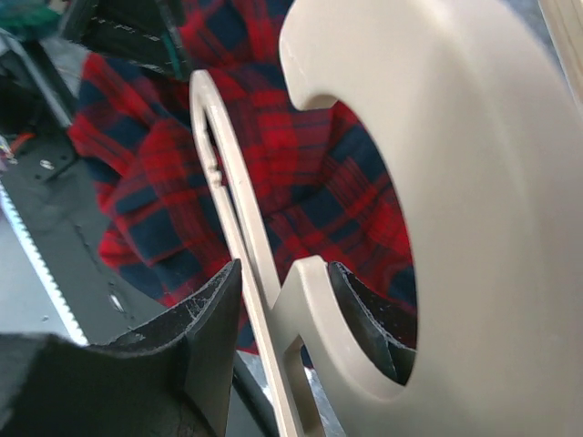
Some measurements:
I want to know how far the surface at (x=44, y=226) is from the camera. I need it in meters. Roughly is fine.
Roughly 0.43 meters from the viewpoint.
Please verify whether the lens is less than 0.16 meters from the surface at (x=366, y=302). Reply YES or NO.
YES
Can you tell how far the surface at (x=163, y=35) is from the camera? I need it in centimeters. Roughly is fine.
Depth: 24 centimeters.
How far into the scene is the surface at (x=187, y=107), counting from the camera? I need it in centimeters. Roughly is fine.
Around 35 centimeters.
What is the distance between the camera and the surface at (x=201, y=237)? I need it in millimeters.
About 369 millimeters.
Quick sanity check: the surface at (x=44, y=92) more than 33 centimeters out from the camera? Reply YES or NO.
YES
